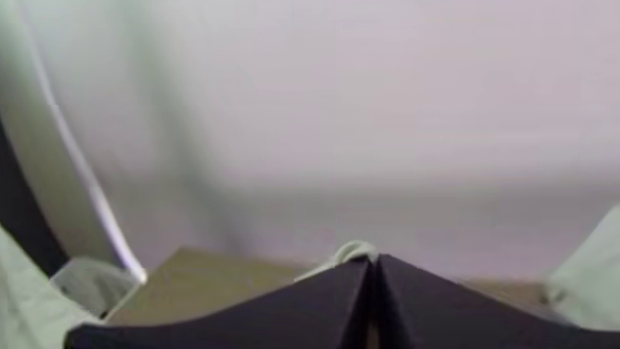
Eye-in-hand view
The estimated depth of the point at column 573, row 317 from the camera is 46 cm.
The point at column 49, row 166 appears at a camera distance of 138 cm.
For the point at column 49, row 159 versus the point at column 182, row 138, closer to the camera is the point at column 182, row 138.
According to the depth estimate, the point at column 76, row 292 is 120 cm from the camera.
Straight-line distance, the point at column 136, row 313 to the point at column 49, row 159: 78 cm.
